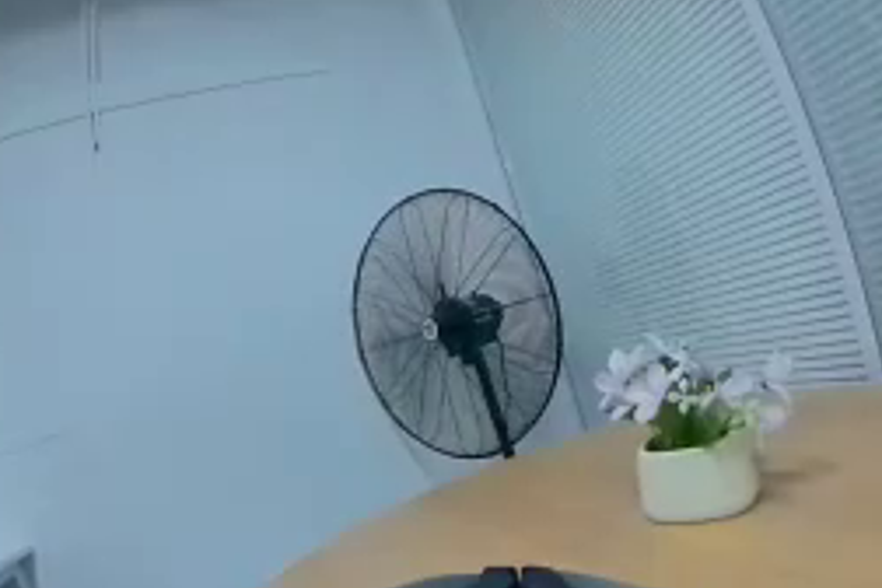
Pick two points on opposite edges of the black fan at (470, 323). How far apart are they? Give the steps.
Real span ≈ 58.7 cm
Endpoints: (355, 323), (558, 323)
Span in pixels = 558 − 355 = 203 px
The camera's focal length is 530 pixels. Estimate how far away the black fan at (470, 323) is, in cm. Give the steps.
Depth = focal length × real span / span in pixels = 530 × 58.7 / 203 = 153.3 cm
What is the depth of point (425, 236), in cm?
150.9
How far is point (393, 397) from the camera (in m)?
1.499
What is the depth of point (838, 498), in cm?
44.4
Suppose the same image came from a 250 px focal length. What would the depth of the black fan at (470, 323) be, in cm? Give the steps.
Depth = focal length × real span / span in pixels = 250 × 58.7 / 203 = 72.3 cm
